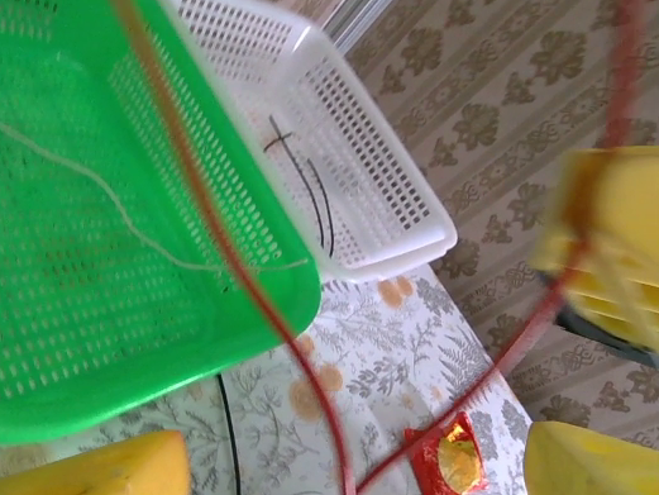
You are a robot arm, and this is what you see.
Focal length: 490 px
depth reading for pixel (536, 139) = 66 centimetres
nearer of pixel (430, 350) and pixel (655, 247) = Pixel (655, 247)
pixel (371, 389) distance to camera = 49 centimetres
pixel (96, 123)/pixel (533, 62) farther from lens = Pixel (533, 62)
pixel (120, 75) depth estimate = 46 centimetres
